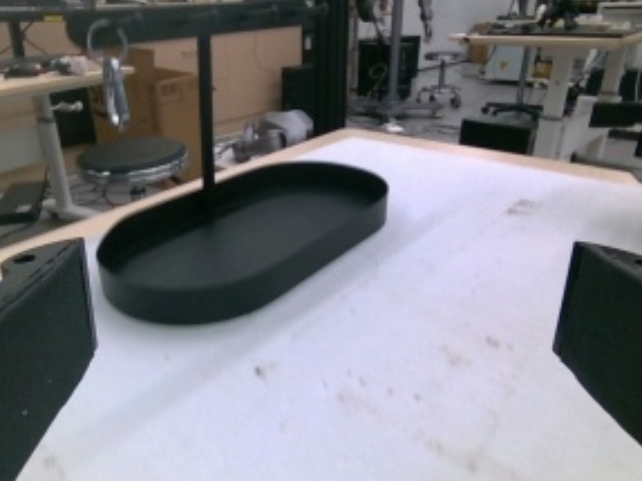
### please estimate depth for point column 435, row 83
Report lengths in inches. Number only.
168.3

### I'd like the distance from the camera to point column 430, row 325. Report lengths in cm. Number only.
32.5

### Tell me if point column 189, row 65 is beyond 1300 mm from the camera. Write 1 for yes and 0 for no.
1

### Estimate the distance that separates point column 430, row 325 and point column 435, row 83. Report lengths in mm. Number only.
4289

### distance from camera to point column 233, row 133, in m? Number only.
3.158

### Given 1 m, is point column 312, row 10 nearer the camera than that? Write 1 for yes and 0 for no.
1

